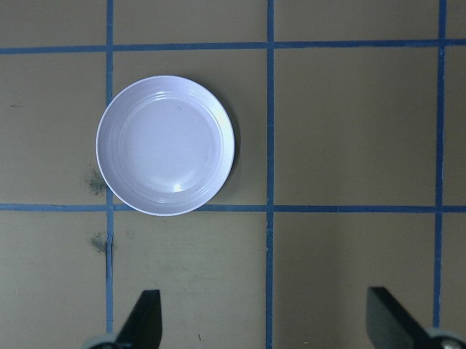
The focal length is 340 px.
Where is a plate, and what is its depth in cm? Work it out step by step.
Pixel: (165, 139)
Edges: (165, 75), (165, 215)
Size in the image = 215 − 75 = 140 px
Real size ≈ 19.6 cm
Distance from the camera = focal length × real size ÷ size in the image = 340 × 19.6 ÷ 140 = 47.6 cm
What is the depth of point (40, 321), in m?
0.508
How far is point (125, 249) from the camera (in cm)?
50.0
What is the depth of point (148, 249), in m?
0.498
